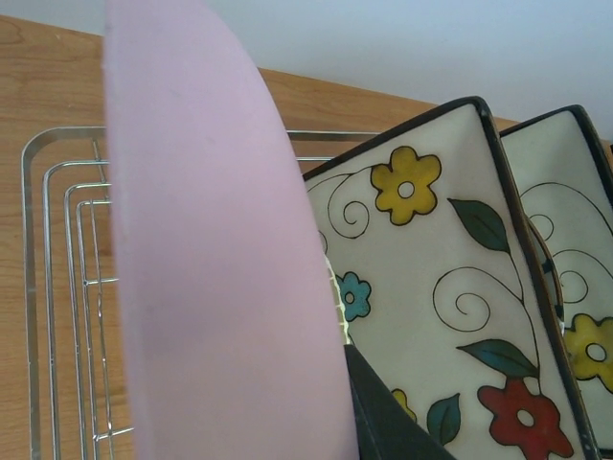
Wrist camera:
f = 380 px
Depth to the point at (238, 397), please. 5.8 centimetres.
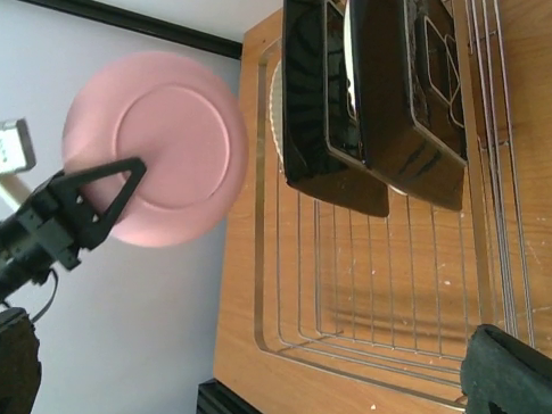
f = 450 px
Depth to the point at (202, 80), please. 43.0 centimetres.
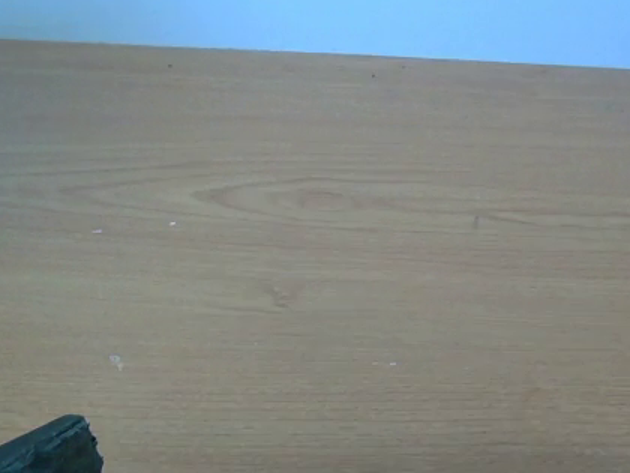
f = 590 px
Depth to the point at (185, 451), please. 20.3 centimetres.
